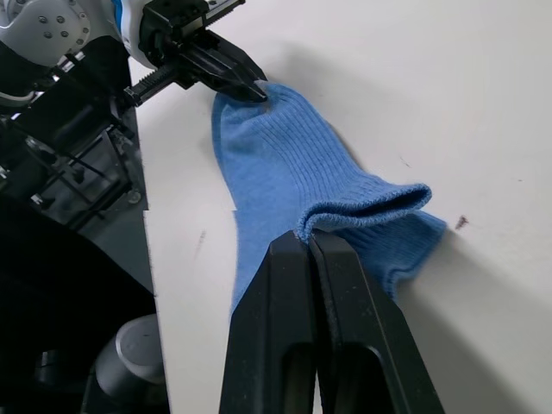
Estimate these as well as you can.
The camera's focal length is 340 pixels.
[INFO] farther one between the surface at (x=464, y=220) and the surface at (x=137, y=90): The surface at (x=137, y=90).
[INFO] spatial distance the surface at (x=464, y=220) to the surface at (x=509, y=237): 1.7 centimeters.
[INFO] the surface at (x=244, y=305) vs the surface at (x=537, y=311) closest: The surface at (x=244, y=305).
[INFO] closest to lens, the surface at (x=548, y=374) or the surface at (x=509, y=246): The surface at (x=548, y=374).
